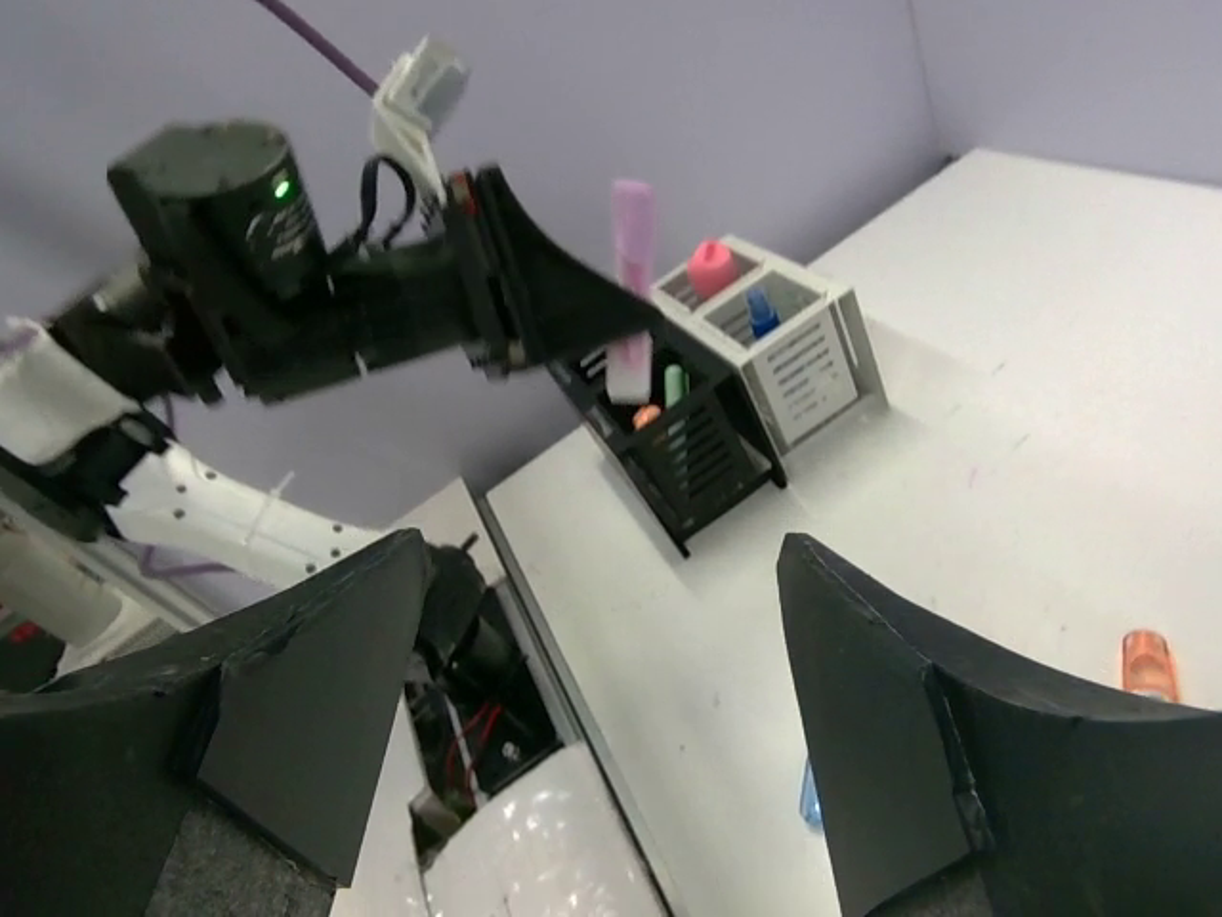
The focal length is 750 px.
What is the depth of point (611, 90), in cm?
74.2
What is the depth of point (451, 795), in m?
0.572
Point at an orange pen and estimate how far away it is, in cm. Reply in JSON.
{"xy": [1148, 663], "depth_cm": 40.4}
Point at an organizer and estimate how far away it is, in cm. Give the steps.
Position in the image: (812, 367)
Opposite edges: (735, 370), (841, 282)
Apparent size = sqrt((841 - 735)**2 + (370 - 282)**2) = 138 px
Actual size ~ 10.9 cm
Depth = focal length * actual size / apparent size = 750 * 10.9 / 138 = 59.2 cm
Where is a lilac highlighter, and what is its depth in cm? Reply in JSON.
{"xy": [634, 211], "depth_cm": 39.3}
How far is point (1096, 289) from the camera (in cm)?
62.9
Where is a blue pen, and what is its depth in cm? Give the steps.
Position in the image: (760, 316)
Opposite edges: (753, 288), (767, 332)
Apparent size = sqrt((767 - 753)**2 + (332 - 288)**2) = 46 px
Actual size ~ 3.7 cm
Depth = focal length * actual size / apparent size = 750 * 3.7 / 46 = 60.3 cm
